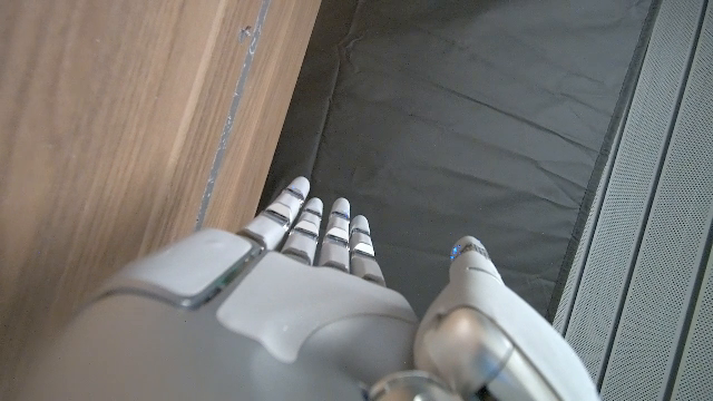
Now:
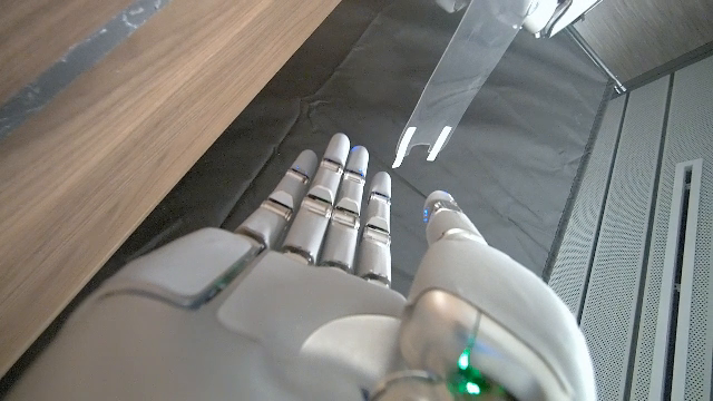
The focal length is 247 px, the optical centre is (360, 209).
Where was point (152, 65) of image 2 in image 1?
[258, 72]
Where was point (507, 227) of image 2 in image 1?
[559, 102]
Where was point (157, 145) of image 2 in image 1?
[264, 128]
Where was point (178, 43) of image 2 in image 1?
[266, 48]
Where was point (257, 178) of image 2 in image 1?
[325, 130]
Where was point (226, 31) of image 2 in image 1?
[284, 19]
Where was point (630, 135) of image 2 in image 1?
out of view
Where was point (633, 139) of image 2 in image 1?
out of view
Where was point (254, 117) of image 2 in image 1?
[306, 78]
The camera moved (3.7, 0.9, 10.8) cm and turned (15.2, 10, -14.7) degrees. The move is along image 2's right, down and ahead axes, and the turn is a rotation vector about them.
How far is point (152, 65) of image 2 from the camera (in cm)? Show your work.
Same point in image 1: (258, 72)
Lens distortion: small, but non-square pixels can throw off triangulation
Depth by eye ≈ 22.9 cm
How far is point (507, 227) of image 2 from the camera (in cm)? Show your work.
Same point in image 1: (559, 102)
Lens distortion: small, but non-square pixels can throw off triangulation
Depth by eye ≈ 67.2 cm
